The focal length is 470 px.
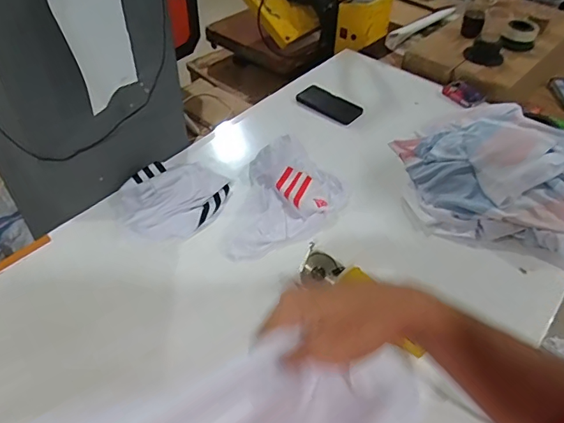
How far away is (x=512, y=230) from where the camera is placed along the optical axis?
879 mm

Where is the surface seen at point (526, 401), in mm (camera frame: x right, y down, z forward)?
(195, 152, 376)

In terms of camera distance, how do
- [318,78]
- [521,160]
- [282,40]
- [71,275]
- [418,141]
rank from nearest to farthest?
[71,275]
[521,160]
[418,141]
[318,78]
[282,40]

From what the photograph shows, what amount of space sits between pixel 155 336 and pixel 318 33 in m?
1.18

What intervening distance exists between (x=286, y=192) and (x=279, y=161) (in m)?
0.08

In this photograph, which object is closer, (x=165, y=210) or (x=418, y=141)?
(x=165, y=210)

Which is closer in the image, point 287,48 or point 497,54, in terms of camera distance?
point 497,54

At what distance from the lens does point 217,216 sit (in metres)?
0.91

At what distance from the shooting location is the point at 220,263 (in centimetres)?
83.4

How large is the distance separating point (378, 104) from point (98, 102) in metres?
0.72

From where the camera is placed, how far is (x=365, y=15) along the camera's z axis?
1.38 metres

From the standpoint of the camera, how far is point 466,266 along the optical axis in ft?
2.94

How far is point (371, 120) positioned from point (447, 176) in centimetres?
29.1

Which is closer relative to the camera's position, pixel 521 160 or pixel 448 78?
pixel 521 160

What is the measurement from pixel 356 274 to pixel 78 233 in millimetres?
513

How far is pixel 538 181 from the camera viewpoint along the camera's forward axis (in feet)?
2.92

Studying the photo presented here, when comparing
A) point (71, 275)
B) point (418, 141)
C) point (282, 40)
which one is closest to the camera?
point (71, 275)

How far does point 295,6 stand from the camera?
149.5 cm

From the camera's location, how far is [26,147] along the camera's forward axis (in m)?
0.77

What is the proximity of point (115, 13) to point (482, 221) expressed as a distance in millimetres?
753

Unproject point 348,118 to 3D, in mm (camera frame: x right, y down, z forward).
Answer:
(163, -229, 1152)

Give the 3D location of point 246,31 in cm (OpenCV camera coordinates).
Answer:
(-12.3, -62.4, 162.9)

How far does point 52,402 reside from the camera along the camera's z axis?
59.8 centimetres
